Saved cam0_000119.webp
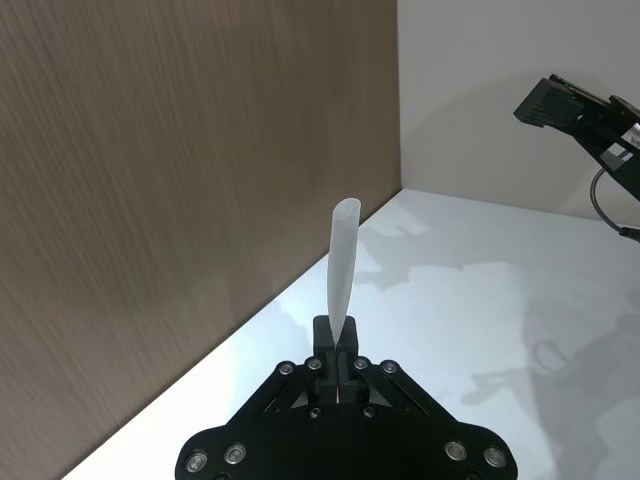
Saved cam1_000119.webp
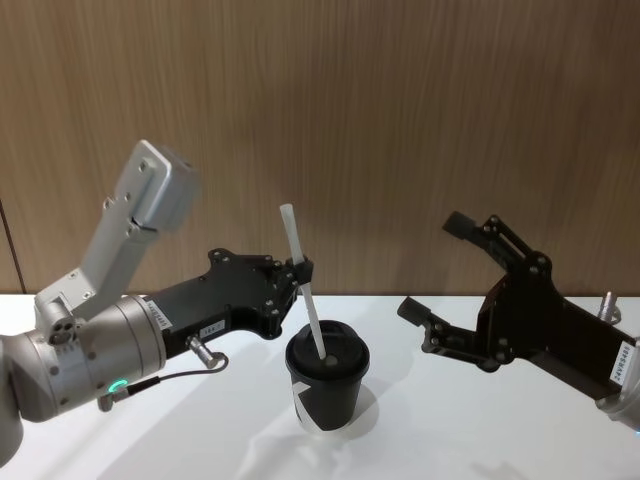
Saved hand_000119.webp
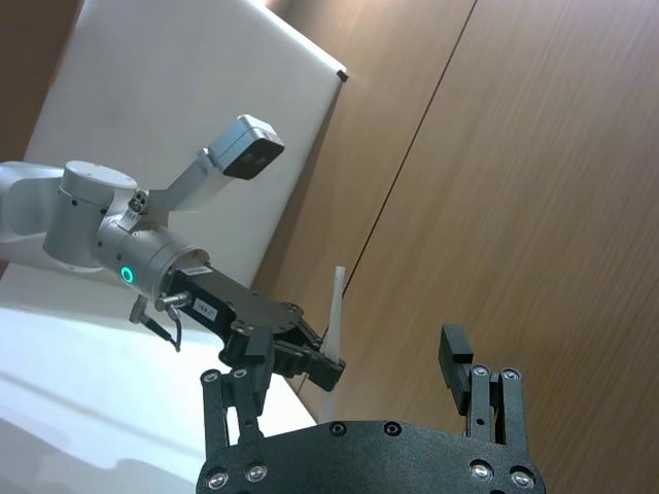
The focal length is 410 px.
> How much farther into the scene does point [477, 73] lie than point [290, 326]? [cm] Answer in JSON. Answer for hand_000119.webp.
{"result_cm": 33.9}
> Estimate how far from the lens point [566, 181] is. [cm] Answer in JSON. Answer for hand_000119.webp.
{"result_cm": 48.3}
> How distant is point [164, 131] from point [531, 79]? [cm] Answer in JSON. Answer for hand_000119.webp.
{"result_cm": 67.4}
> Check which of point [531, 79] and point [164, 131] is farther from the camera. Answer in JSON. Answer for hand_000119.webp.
{"result": "point [164, 131]"}
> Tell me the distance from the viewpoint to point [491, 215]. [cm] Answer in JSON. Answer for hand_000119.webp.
{"result_cm": 55.2}
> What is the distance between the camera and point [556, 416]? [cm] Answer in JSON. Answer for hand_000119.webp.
{"result_cm": 42.5}
